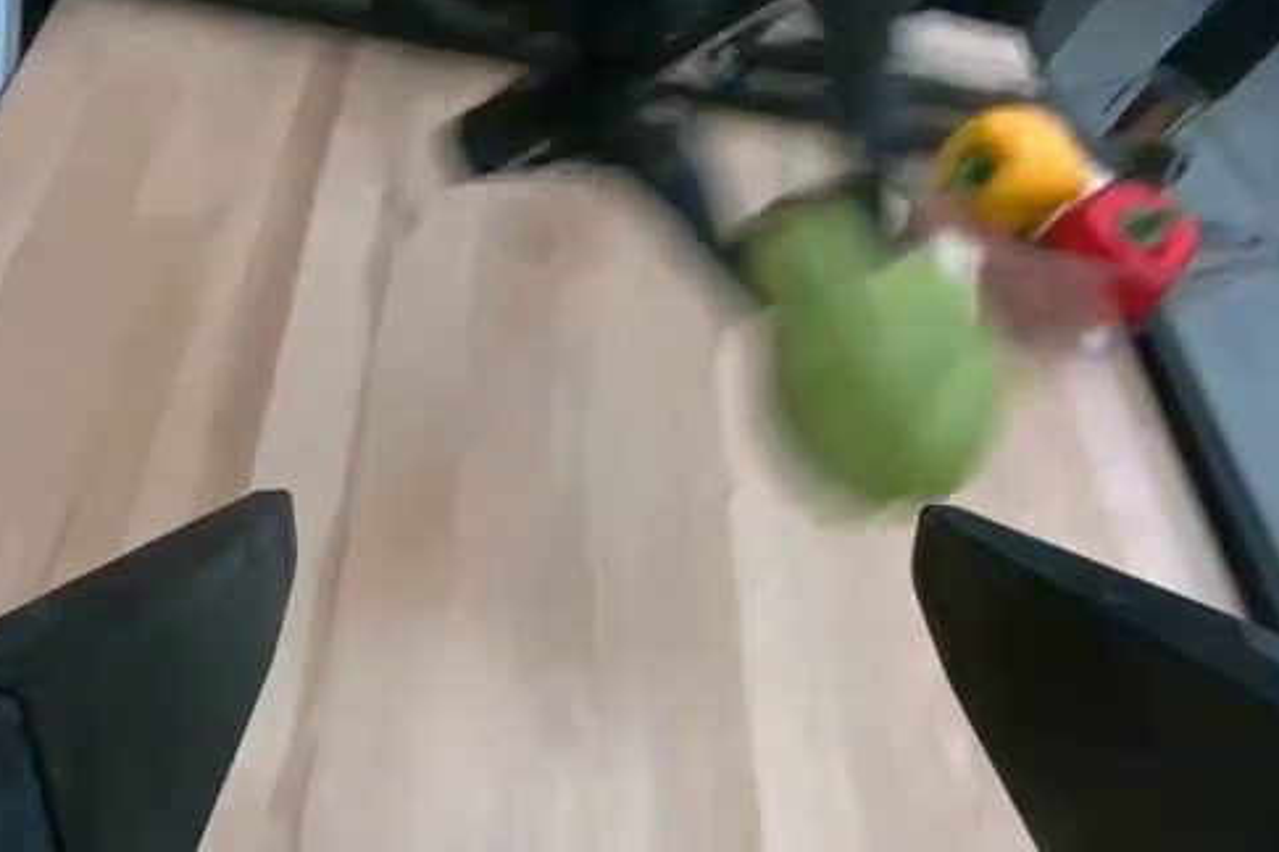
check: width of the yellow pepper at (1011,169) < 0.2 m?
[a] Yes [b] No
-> [a] Yes
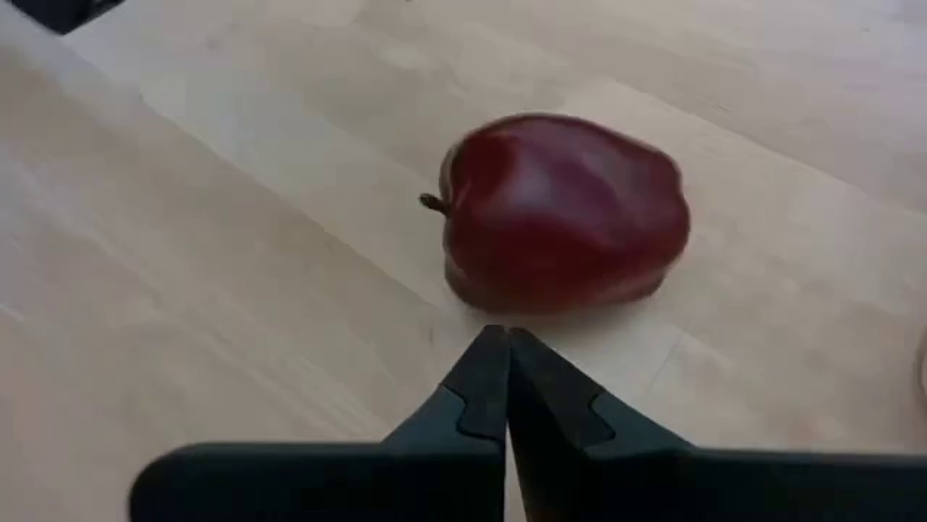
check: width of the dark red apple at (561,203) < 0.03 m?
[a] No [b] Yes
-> [a] No
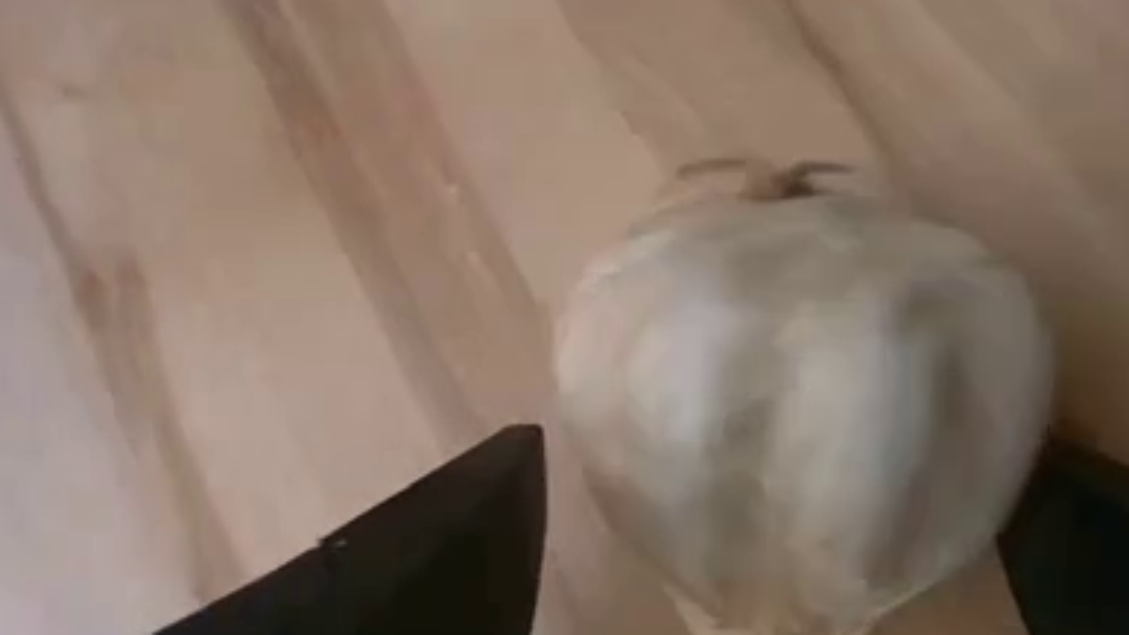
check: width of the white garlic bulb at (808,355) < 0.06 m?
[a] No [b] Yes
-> [b] Yes
